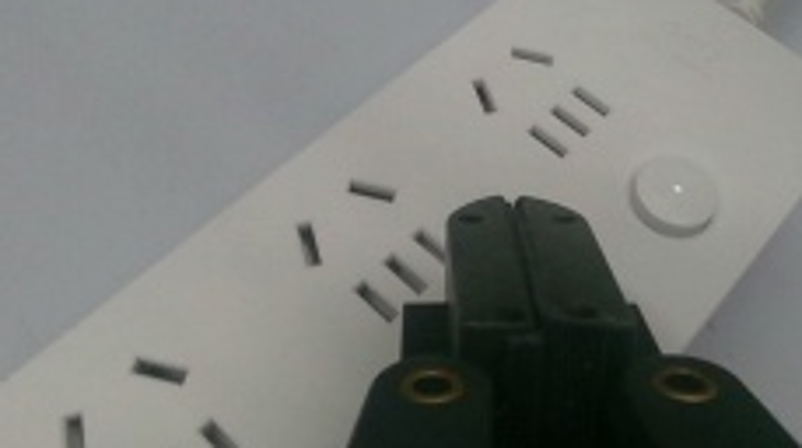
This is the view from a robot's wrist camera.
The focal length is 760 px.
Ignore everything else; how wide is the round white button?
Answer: 14 millimeters
